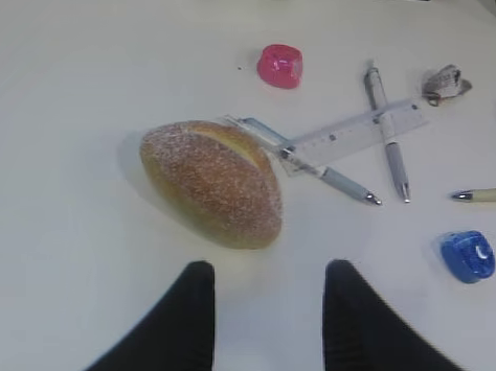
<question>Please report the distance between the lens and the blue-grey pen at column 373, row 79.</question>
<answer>0.488 m.</answer>
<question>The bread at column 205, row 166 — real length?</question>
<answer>0.109 m.</answer>
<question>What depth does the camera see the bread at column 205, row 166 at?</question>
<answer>0.331 m.</answer>
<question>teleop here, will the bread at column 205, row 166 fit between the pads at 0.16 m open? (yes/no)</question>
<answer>Yes.</answer>
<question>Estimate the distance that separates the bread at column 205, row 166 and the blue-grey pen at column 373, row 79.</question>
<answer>0.227 m.</answer>
